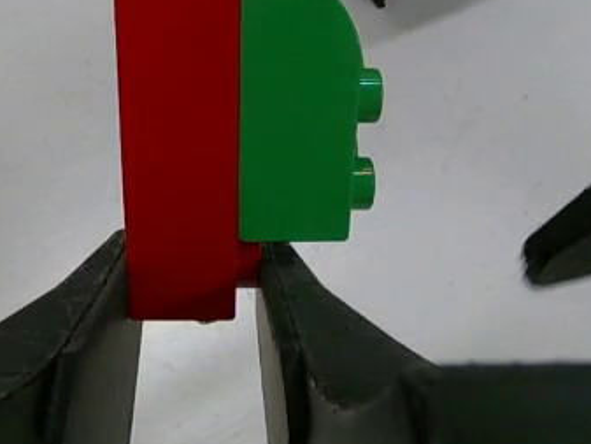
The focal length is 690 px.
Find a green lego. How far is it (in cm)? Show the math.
Pixel: (307, 92)
Opposite edges: (241, 93), (382, 95)
Span in the image = sqrt((382 - 241)^2 + (95 - 93)^2) = 141 px
Actual span: about 2.4 cm
Distance from the camera = focal length * actual span / span in the image = 690 * 2.4 / 141 = 11.7 cm
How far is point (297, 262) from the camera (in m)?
0.121
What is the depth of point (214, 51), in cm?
10.7
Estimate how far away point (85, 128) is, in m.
0.371
